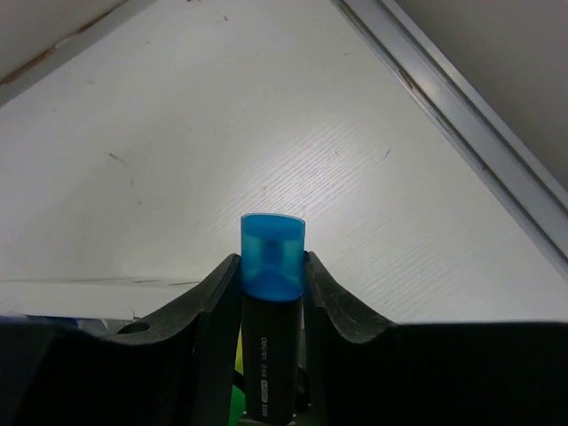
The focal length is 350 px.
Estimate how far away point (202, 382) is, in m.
0.070
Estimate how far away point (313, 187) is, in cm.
31.5
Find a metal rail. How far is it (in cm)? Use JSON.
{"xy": [461, 98], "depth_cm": 33.3}
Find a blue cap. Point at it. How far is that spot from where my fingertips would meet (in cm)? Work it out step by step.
Where the fingertips would meet: pixel (273, 260), depth: about 14.9 cm
Blue cap: pixel (271, 249), depth: about 13.3 cm
Forward = object depth - fingertip depth = 13.3 - 14.9 = -1.6 cm
Right of the fingertips: about 0.0 cm
Down from the fingertips: about -0.6 cm
Straight-line distance = sqrt(forward^2 + right^2 + down^2) = sqrt((-1.6)^2 + 0.0^2 + (-0.6)^2) = 1.7 cm
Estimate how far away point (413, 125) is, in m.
0.317
